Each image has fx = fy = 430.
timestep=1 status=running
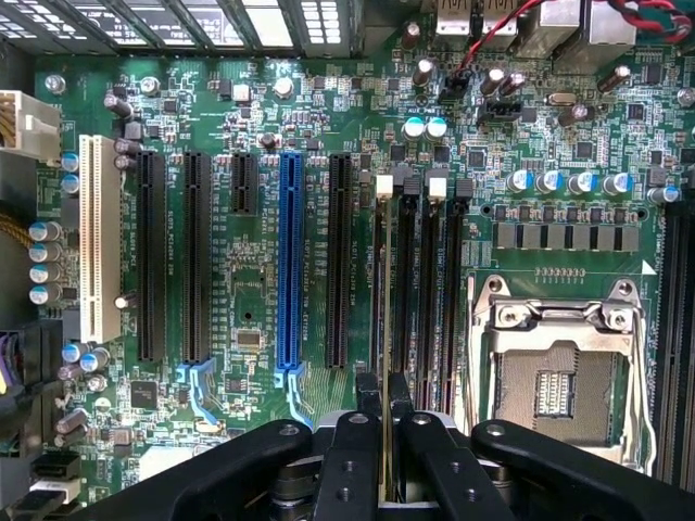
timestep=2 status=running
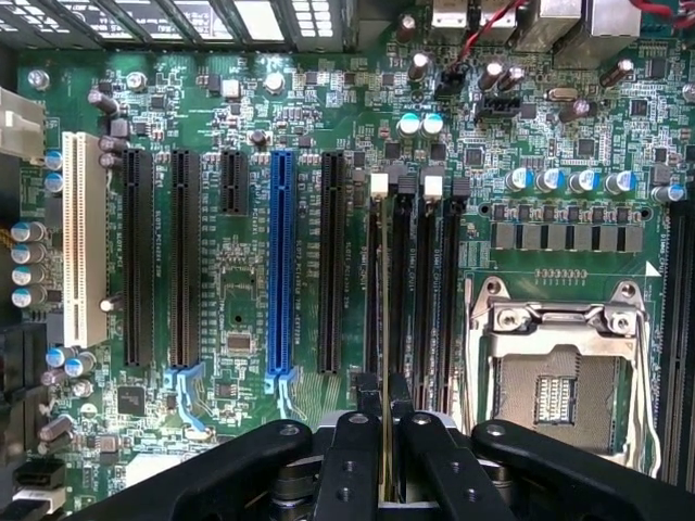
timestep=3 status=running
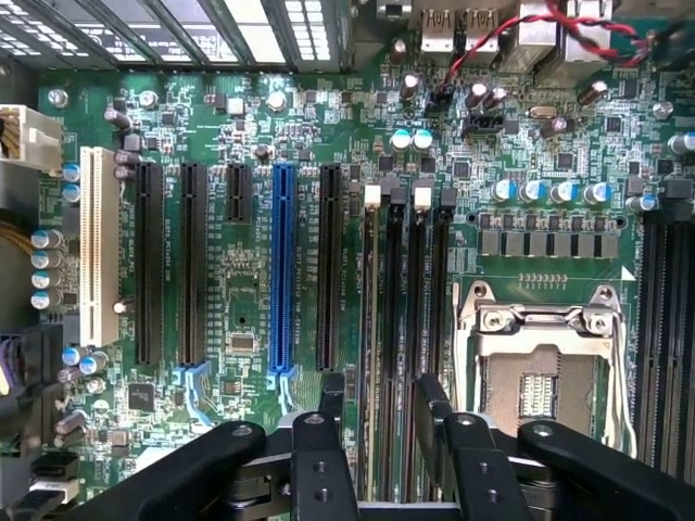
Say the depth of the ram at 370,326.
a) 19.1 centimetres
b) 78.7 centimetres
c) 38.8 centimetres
a)
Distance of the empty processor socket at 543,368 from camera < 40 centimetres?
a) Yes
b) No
a)
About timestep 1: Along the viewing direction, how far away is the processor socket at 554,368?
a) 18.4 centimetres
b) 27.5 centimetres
a)
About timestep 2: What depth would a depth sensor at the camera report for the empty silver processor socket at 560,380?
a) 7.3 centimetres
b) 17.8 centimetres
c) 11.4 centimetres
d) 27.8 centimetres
b)
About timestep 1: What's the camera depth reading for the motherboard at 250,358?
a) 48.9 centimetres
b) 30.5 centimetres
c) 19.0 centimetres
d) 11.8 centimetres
c)
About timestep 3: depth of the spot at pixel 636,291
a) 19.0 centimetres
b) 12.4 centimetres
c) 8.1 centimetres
a)
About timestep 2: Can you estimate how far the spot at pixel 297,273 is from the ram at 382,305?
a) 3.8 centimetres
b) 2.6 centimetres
a)
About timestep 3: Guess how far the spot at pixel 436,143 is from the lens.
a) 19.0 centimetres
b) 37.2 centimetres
a)
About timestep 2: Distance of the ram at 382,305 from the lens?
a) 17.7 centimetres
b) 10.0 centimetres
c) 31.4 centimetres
a)
